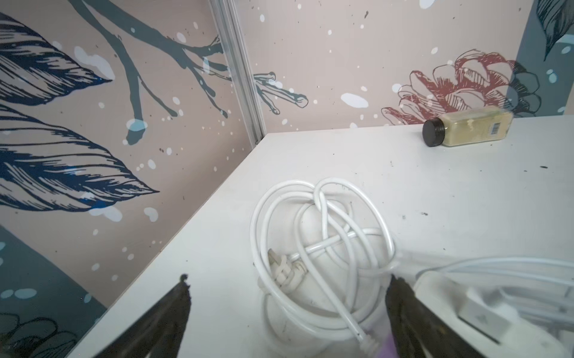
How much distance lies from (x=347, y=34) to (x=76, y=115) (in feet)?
1.560

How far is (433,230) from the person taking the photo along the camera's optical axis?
219mm

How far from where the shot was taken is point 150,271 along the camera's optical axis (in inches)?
9.90

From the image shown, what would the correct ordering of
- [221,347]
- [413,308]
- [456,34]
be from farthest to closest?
[456,34], [221,347], [413,308]

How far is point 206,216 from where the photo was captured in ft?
1.041

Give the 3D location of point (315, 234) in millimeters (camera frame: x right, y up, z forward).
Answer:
(36, -69, 246)

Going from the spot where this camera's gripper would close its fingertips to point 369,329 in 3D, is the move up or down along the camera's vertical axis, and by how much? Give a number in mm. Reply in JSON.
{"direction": "down", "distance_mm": 64}

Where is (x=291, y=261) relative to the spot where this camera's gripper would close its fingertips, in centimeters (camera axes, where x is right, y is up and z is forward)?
(0.7, -3.7, 12.3)

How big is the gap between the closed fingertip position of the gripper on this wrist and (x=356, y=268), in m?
0.122

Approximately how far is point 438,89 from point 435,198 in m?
0.290

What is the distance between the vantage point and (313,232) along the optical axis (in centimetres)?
24.9

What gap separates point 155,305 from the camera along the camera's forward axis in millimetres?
77

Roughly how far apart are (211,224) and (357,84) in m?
0.417

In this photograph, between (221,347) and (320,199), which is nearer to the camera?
(221,347)

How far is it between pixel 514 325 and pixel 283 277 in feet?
0.457

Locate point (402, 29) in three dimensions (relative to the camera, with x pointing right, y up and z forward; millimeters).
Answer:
(229, 267, 395)

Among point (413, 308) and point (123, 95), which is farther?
point (123, 95)

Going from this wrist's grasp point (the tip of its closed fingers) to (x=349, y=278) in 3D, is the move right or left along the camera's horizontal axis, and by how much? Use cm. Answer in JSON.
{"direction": "right", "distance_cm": 6.0}

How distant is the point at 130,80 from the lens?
0.982 feet

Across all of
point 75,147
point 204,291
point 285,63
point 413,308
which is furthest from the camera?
point 285,63

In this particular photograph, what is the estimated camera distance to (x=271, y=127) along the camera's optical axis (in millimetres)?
589

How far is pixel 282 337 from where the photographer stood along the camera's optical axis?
0.167m

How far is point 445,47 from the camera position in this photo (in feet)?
1.272

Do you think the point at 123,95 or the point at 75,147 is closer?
the point at 75,147

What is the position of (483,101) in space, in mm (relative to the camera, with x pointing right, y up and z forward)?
(400, 138, 406)

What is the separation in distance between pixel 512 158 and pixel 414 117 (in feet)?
0.672

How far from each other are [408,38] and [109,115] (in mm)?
531
